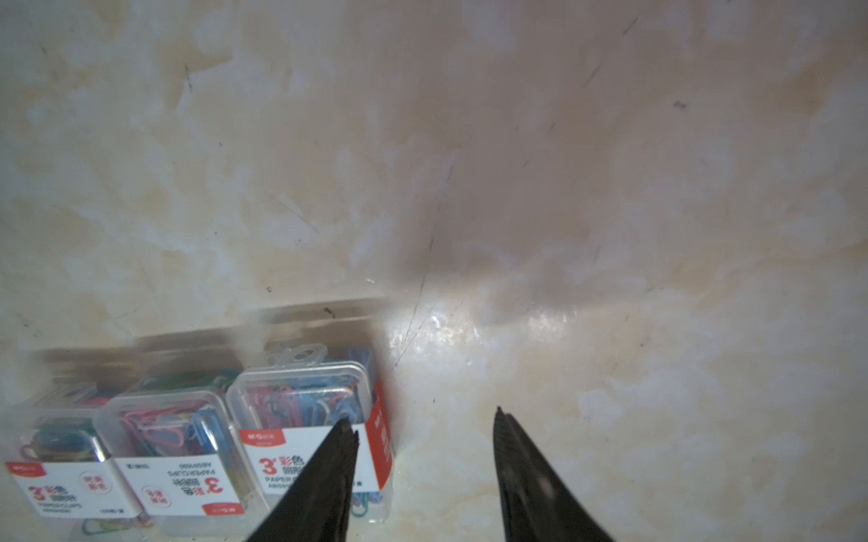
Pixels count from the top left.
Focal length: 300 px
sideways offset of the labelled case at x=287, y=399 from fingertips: 5.1 cm to the left
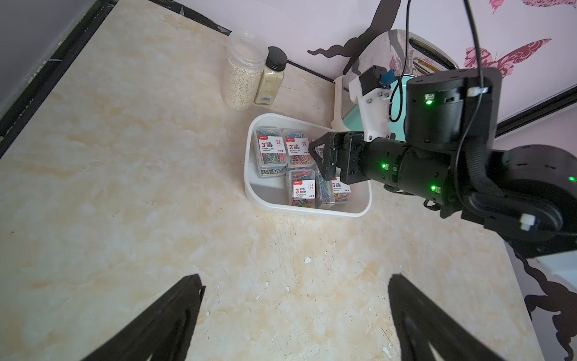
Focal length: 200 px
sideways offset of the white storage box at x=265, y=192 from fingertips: 4.5 cm to the left
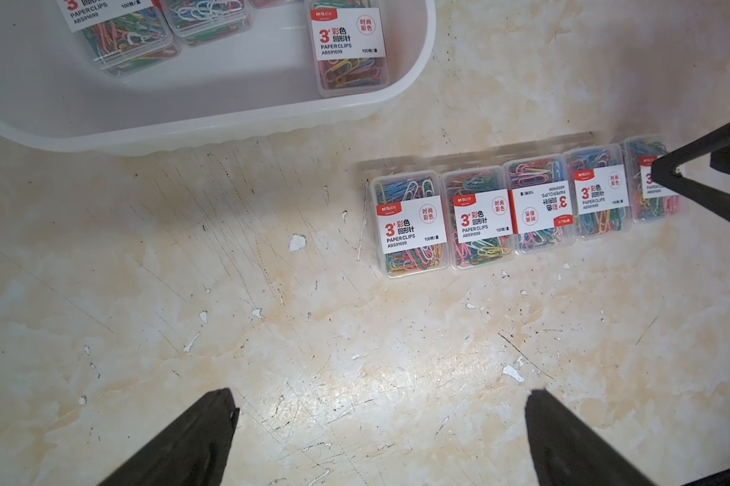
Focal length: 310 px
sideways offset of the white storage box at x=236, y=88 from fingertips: 9.6 cm to the left
